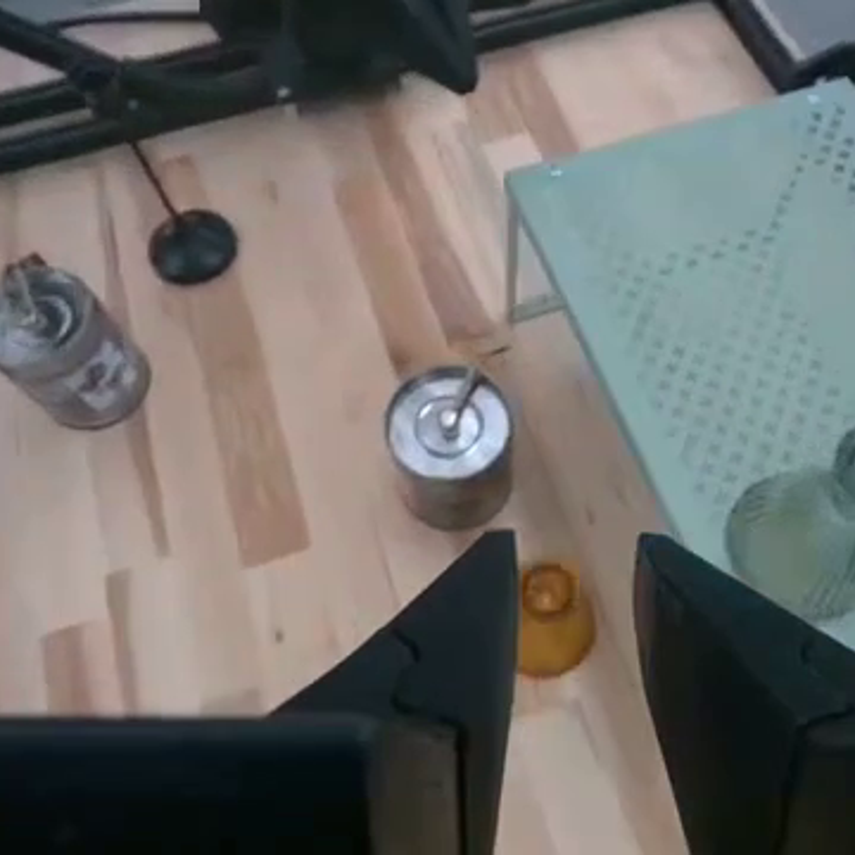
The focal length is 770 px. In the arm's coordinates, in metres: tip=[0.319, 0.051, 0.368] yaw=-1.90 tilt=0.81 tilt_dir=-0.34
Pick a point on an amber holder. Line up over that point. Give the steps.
Amber holder: pixel (552, 621)
Going straight down, the gripper lands at: (513, 748)
Gap right in the image ≈ 0.019 m
Gap up in the image ≈ 0.059 m
Image right, in the arm's axes = (cos(yaw), sin(yaw)) = (cos(-1.90), sin(-1.90)) = (-0.323, -0.946)
Image up, in the arm's axes = (-sin(yaw), cos(yaw)) = (0.946, -0.323)
Move = gap right × image right + gap up × image up = 0.019 × (-0.323, -0.946) + 0.059 × (0.946, -0.323) = (0.050, -0.037) m
Goal = tip + move = (0.319, 0.051) + (0.050, -0.037) = (0.369, 0.014) m
Length of the move = √(0.050² + (-0.037)²) = 0.062 m
Lined up already (within 0.02 m)? 0.062 ≥ 0.02, so no
